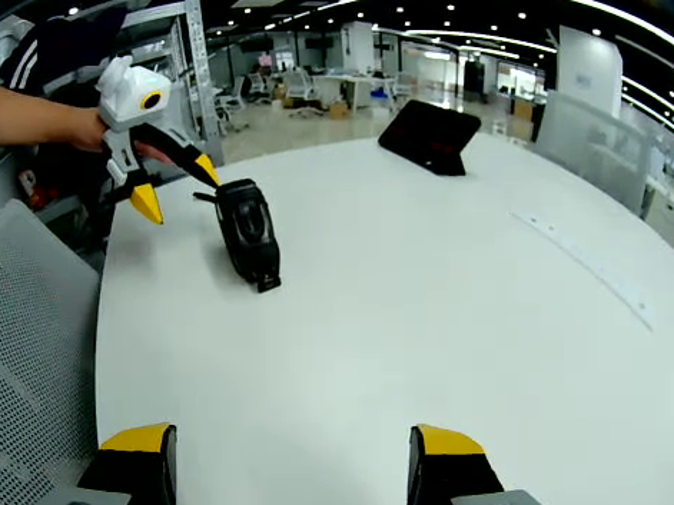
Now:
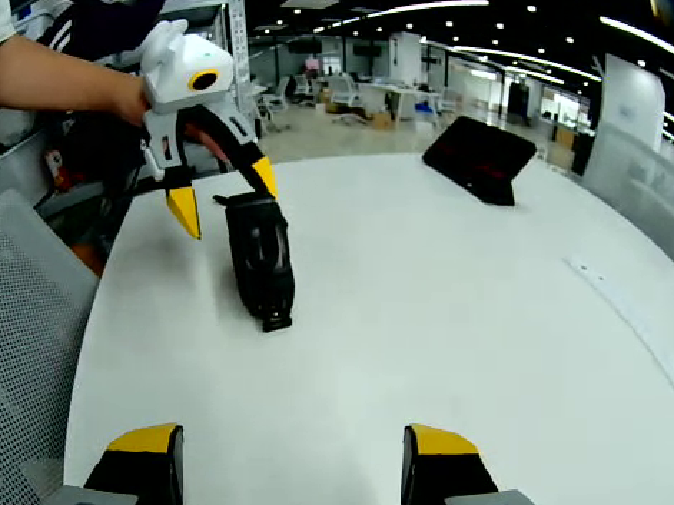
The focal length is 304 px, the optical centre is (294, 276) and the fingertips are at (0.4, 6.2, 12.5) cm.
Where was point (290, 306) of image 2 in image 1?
[278, 269]
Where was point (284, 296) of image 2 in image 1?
[272, 262]
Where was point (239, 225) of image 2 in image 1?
[229, 207]
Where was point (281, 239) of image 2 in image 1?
[265, 215]
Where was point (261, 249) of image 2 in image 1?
[251, 223]
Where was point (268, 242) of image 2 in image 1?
[255, 217]
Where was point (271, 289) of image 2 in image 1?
[260, 257]
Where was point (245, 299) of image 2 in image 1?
[238, 268]
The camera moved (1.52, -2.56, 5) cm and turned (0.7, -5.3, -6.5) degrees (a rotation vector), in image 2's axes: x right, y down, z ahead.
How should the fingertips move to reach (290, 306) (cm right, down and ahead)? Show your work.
Match in image 1: (278, 269)
Lens distortion: small
With the camera's turn undone = (278, 269) rotated by (-0.7, 5.3, 6.5) degrees = (307, 273)
Parallax in y = 273 - 306 = -33 px
Pixels from centre = 273 - 276 = -3 px
Depth = (focal length * move down - pixels from centre * move ahead) / parallax = (304 * (-2.56) - (-3) * 5) / (-33) = (-778.24 - (-15)) / (-33) = -763.24 / (-33) = 23.1 cm
Right of the camera = (x - centre x) * depth / focal length = (290 - 294) * 23.1 / 304 = -0.3 cm
Down from the camera = (y - centre y) * depth / focal length = (306 - 276) * 23.1 / 304 = 2.3 cm
From the fingertips = (right, down, depth) - fingertips = (-0.3, 2.3, 23.1) - (0.4, 6.2, 12.5) = (-0.7, -3.9, 10.6) cm
Would closing now pinch that exact spot? no
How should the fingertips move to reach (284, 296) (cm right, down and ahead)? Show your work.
Match in image 1: (272, 262)
Lens distortion: small
With the camera's turn undone = (272, 262) rotated by (-0.7, 5.3, 6.5) degrees = (302, 265)
Parallax in y = 265 - 296 = -31 px
Pixels from centre = 265 - 276 = -11 px
Depth = (focal length * move down - pixels from centre * move ahead) / parallax = (304 * (-2.56) - (-11) * 5) / (-31) = (-778.24 - (-55)) / (-31) = -723.24 / (-31) = 23.3 cm
Right of the camera = (x - centre x) * depth / focal length = (284 - 294) * 23.3 / 304 = -0.8 cm
Down from the camera = (y - centre y) * depth / focal length = (296 - 276) * 23.3 / 304 = 1.5 cm
From the fingertips = (right, down, depth) - fingertips = (-0.8, 1.5, 23.3) - (0.4, 6.2, 12.5) = (-1.2, -4.7, 10.8) cm
Would closing now pinch that exact spot? no
